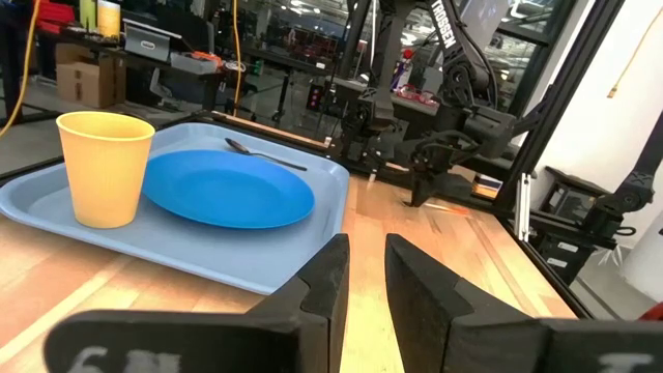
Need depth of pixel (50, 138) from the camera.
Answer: Approximately 221.7 cm.
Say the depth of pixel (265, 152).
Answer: Approximately 70.3 cm.
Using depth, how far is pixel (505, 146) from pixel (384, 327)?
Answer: Approximately 36.2 cm.
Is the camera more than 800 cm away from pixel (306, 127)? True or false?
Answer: False.
